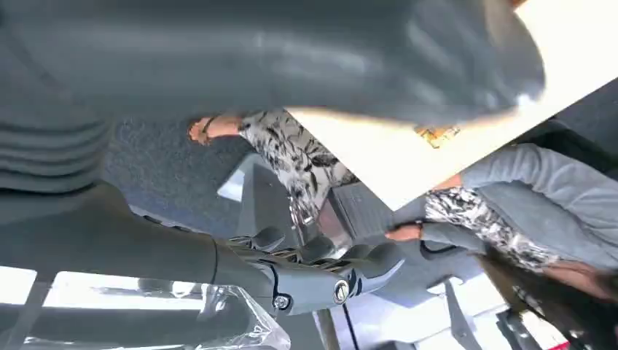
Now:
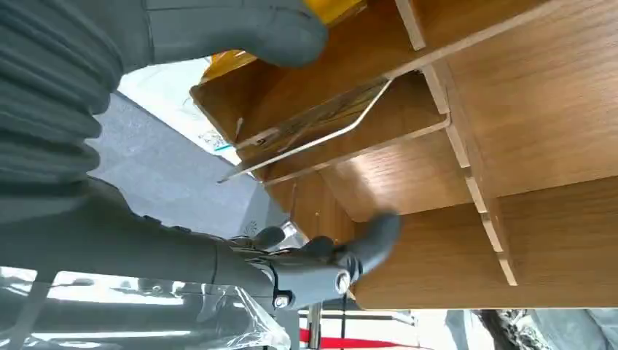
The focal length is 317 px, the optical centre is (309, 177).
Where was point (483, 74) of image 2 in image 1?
out of view
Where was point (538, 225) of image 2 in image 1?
out of view
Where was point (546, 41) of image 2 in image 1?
out of view
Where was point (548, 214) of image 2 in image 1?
out of view
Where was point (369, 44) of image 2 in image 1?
out of view
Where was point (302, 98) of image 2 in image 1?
out of view
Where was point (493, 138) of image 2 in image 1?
out of view
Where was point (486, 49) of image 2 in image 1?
out of view
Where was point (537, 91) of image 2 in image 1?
out of view
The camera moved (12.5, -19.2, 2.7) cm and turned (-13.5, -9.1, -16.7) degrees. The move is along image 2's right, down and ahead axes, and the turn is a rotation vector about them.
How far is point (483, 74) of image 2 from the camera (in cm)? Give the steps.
In image 1: out of view, so can't triangulate
Estimated depth ≈ 14.2 cm
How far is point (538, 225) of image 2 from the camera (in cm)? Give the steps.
In image 1: out of view, so can't triangulate
Estimated depth ≈ 16.7 cm
